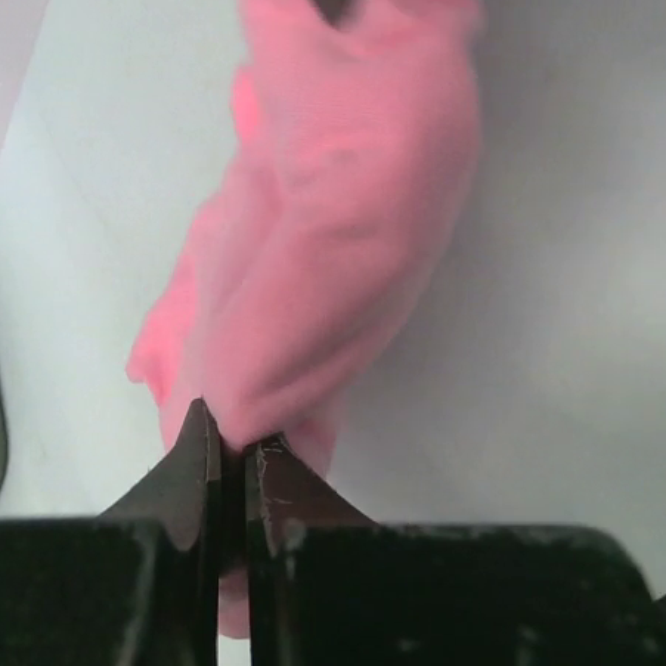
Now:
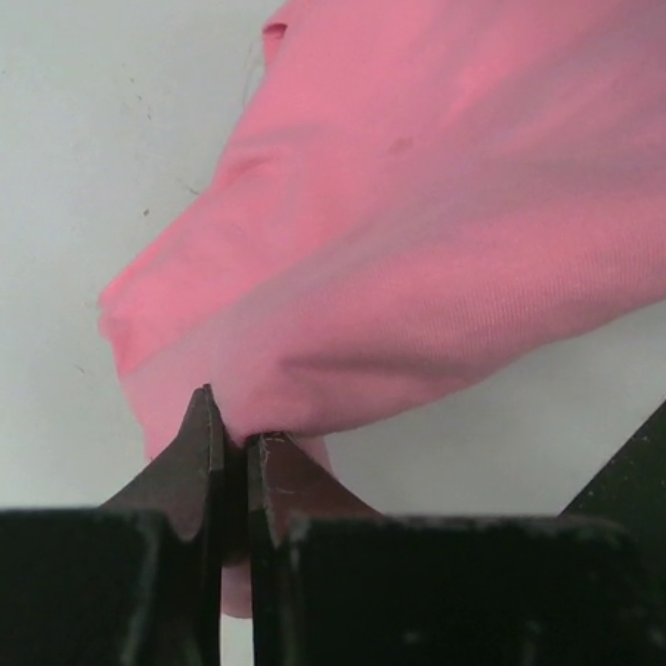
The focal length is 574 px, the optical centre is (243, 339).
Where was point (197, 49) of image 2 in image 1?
out of view
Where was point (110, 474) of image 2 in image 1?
hidden
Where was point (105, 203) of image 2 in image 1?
[225, 146]
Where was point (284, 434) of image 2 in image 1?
on the gripper
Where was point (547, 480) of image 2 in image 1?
out of view
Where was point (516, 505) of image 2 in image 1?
[640, 539]
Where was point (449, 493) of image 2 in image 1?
[558, 509]
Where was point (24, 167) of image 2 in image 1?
[154, 107]
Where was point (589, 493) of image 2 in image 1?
out of view
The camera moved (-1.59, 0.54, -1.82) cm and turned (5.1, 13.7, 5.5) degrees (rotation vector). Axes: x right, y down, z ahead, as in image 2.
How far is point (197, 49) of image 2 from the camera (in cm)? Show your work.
Match in image 1: out of view, so can't triangulate
Estimated depth ≈ 31.5 cm
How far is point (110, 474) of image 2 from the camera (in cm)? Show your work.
Match in image 1: hidden, so can't triangulate
Estimated depth ≈ 32.3 cm
